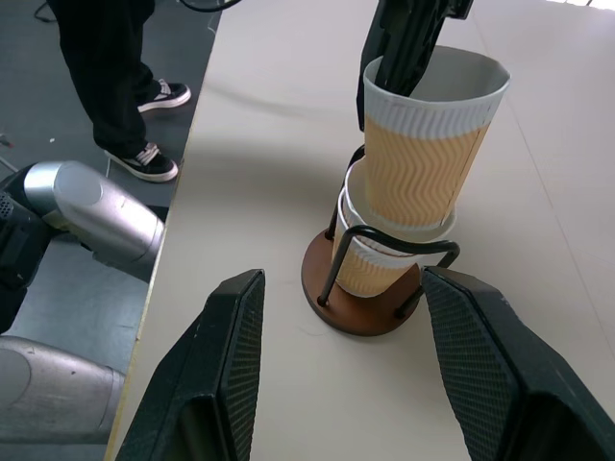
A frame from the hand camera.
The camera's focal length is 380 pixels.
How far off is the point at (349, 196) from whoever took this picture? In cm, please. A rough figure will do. 23cm
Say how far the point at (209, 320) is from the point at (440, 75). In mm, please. 183mm
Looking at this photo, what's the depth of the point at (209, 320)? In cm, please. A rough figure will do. 7cm
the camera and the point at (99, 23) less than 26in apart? no
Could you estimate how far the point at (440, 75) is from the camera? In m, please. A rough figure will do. 0.20m
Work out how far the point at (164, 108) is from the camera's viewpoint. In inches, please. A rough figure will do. 56in
